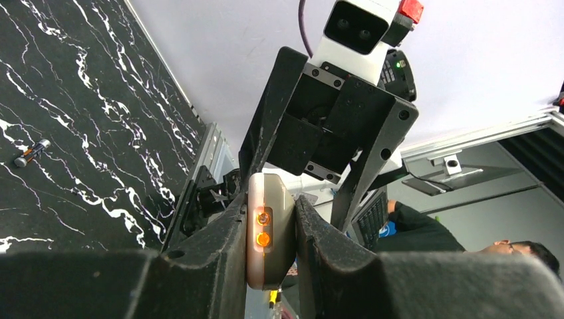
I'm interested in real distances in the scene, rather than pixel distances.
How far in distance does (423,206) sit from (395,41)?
10.511ft

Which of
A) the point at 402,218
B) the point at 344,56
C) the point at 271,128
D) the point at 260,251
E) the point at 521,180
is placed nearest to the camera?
the point at 260,251

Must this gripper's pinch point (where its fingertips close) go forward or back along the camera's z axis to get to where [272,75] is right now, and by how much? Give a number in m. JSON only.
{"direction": "forward", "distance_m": 0.066}

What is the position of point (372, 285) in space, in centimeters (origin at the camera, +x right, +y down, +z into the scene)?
(1.3, 1.7, 3.9)

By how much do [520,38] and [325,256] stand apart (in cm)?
88.8

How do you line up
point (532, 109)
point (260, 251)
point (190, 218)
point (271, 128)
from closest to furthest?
1. point (260, 251)
2. point (271, 128)
3. point (190, 218)
4. point (532, 109)

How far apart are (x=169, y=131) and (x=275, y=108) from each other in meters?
0.451

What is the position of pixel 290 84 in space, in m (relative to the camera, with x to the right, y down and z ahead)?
(0.011, -0.058, 0.215)

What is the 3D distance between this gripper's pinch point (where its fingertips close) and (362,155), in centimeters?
10.5

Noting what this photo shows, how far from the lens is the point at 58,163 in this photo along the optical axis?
343mm

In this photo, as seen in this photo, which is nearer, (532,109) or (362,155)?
(362,155)

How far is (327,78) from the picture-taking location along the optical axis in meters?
0.234

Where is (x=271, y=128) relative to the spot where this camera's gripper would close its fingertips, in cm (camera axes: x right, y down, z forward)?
(-0.2, -4.2, 5.8)

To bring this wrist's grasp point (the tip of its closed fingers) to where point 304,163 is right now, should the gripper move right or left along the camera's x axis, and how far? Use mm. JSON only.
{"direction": "right", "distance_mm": 28}

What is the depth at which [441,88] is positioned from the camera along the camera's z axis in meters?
0.760

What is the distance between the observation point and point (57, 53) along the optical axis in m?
0.386

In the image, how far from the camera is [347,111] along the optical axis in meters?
0.236

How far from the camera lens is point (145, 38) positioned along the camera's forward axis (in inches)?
24.20

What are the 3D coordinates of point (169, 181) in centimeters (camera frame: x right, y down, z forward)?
(-20.7, 3.7, 55.3)

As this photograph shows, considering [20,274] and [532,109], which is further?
[532,109]

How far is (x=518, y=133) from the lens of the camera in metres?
0.822

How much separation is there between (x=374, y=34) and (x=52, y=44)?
417 mm

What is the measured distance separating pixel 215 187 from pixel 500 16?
0.743 m

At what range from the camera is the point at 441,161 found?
886 mm

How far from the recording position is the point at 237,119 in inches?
32.76

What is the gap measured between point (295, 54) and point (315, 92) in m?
0.039

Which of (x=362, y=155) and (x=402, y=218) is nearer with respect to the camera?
(x=362, y=155)
